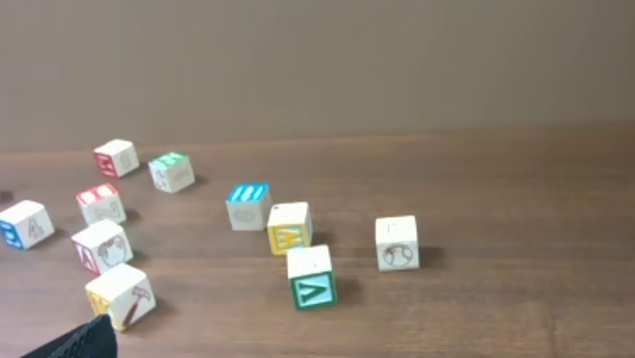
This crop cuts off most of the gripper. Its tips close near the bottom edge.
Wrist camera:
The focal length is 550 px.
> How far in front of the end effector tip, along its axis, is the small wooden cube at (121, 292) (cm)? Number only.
22.1
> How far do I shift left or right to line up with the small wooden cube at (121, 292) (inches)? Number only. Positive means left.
6.9
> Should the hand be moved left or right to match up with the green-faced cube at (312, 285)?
left
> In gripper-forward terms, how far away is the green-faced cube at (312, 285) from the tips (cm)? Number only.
22.8
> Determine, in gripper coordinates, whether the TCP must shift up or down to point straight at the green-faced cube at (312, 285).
down
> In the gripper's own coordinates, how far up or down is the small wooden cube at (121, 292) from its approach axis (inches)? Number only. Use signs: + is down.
6.6
